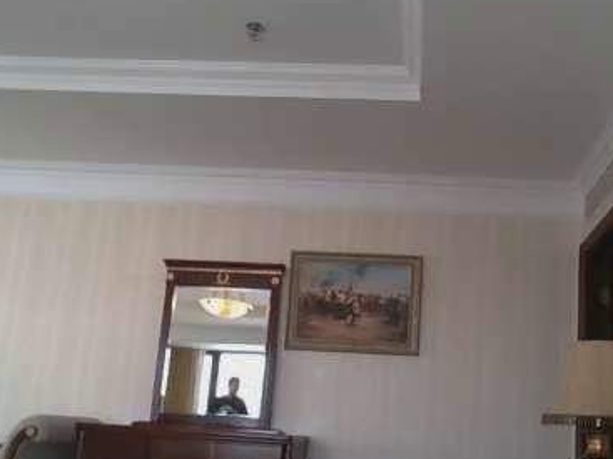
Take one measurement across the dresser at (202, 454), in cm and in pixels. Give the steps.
Physical size ≈ 119.8 cm
Opposite edges: (77, 453), (306, 455)
Apparent size = √((306 − 77)² + (455 − 453)²) = 229 px
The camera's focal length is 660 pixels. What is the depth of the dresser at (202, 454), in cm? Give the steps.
Depth = focal length × physical size ÷ apparent size = 660 × 119.8 ÷ 229 = 345.3 cm
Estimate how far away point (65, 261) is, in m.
4.102
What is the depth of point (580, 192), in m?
3.986
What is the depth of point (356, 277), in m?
3.994
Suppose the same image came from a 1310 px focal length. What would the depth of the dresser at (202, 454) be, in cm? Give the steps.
Depth = focal length × physical size ÷ apparent size = 1310 × 119.8 ÷ 229 = 685.3 cm
